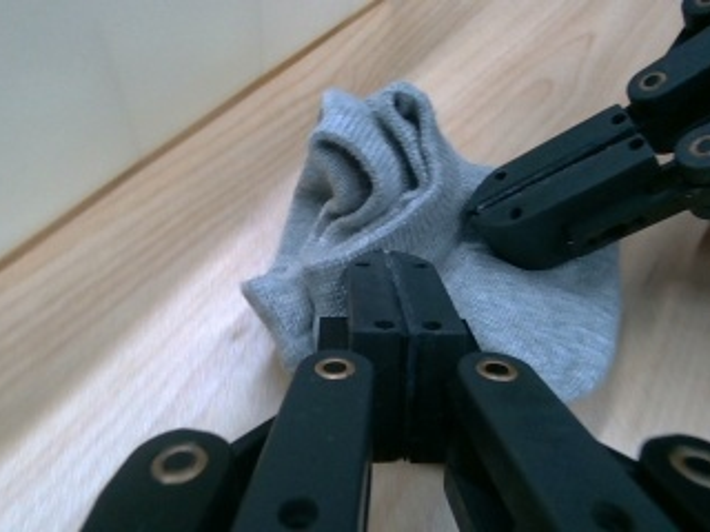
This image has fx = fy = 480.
Is pixel x=489, y=131 less than 10 centimetres from the camera? (Y/N)
N
is the camera less than 8.5 centimetres away from pixel x=89, y=238
(Y/N)
N
Pixel x=163, y=320 and pixel x=347, y=127: which of them is farther from the lens?
pixel x=163, y=320
Measure the straight-line distance from pixel x=489, y=131 to pixel x=54, y=25. [centimetres] Just the number.
13.5
i need the depth for pixel x=54, y=25
[centimetres] Just the number.
10.3
How far is pixel x=238, y=298 from me, looking through this camera? [centimetres] Just the number.
12.6
If I drew a straight line from pixel x=163, y=320 to pixel x=211, y=300, how long would it be? [centimetres] Just the number.
1.3
From the camera, how far is pixel x=211, y=300? [centimetres] Just the number.
12.5
